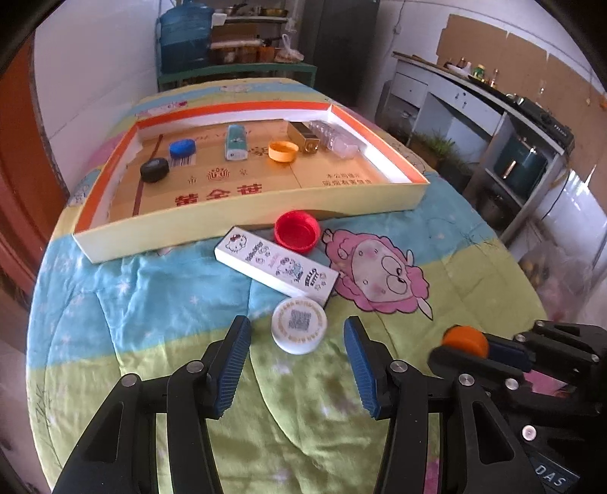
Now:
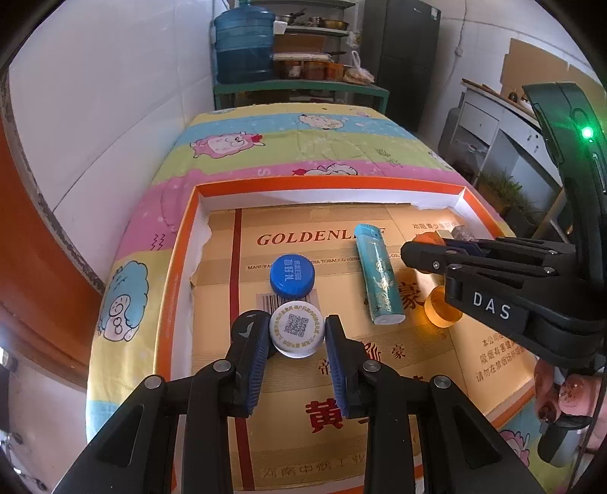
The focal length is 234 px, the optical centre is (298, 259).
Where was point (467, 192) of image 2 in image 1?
[336, 108]
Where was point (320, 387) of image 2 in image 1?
[187, 189]
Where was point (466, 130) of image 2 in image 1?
[398, 97]
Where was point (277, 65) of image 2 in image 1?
[214, 53]
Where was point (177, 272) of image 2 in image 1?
[119, 154]
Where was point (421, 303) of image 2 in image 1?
[267, 153]
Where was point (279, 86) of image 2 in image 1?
[215, 71]
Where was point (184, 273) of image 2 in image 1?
[123, 158]
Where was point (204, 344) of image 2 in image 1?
[127, 184]
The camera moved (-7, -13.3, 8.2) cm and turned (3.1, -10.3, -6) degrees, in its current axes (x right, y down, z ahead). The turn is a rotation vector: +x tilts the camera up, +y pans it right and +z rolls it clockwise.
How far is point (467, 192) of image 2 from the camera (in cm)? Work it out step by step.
Match in image 1: (336, 108)
Lens distortion: too large to triangulate
Estimated depth ≈ 21.9 cm
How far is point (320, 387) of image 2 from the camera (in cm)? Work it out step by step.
Match in image 1: (187, 189)
Lens distortion: too large to triangulate
Estimated depth ≈ 11.9 cm
